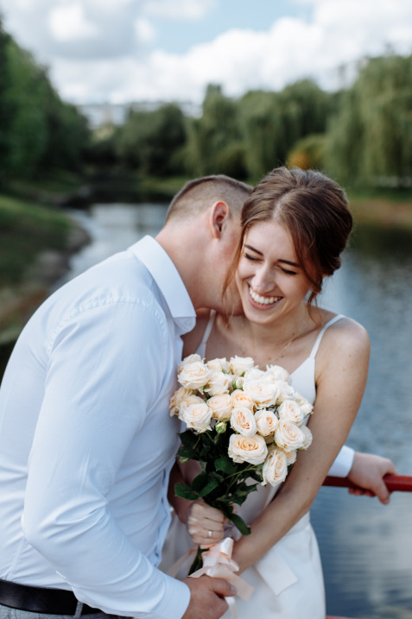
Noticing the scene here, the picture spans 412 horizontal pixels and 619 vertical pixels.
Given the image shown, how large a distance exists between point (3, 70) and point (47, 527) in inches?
1026

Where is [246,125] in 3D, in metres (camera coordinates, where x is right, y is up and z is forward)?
(2.21, 10.01, 41.28)

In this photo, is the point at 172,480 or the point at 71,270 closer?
the point at 172,480

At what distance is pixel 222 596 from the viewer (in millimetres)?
1730

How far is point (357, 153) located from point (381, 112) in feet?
9.39

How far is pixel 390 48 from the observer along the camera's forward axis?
32315 mm

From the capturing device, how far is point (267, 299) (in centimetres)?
189

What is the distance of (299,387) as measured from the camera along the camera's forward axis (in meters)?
1.91

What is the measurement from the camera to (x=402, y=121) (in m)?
30.2

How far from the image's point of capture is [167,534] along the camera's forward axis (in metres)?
1.98

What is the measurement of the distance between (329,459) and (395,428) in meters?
8.89

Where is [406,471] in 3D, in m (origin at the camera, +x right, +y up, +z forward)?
(2.38, -1.93, 8.95)

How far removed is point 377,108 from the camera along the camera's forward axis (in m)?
30.5

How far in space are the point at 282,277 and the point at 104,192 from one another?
6518cm

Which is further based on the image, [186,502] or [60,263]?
[60,263]

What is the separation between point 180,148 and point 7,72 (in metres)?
49.3

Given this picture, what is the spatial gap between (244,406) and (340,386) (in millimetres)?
356

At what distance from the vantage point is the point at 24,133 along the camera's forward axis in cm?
3579

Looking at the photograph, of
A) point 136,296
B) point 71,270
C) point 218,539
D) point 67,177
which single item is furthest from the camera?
point 67,177

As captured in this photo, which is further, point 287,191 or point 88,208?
point 88,208

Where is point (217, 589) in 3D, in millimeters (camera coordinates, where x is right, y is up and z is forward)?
(25, -629, 1694)

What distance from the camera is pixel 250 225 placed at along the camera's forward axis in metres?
1.88

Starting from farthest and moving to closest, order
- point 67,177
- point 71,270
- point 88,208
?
1. point 67,177
2. point 88,208
3. point 71,270
